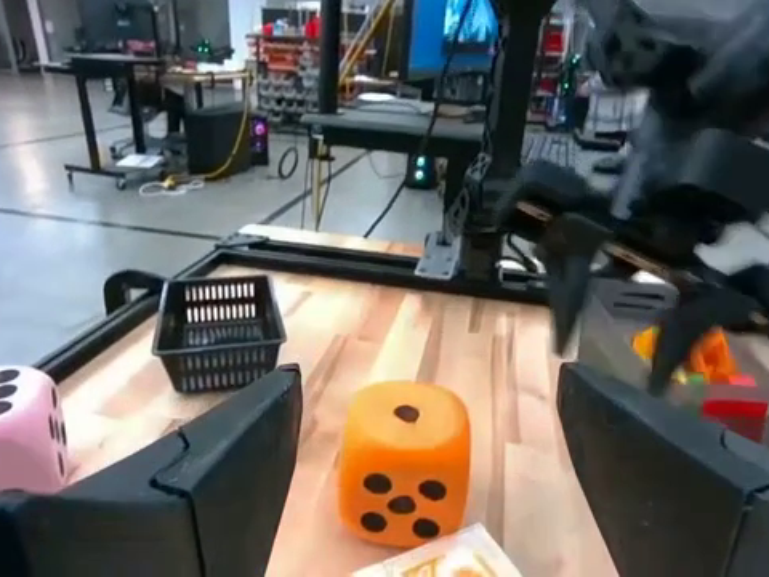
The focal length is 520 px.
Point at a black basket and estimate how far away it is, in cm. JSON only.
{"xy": [225, 321], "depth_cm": 58.0}
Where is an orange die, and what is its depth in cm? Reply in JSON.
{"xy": [402, 480], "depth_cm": 30.9}
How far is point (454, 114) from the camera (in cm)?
122.3
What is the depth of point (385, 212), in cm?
344.3
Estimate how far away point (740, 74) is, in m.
0.287
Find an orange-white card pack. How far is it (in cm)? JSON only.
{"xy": [467, 553], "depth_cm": 31.4}
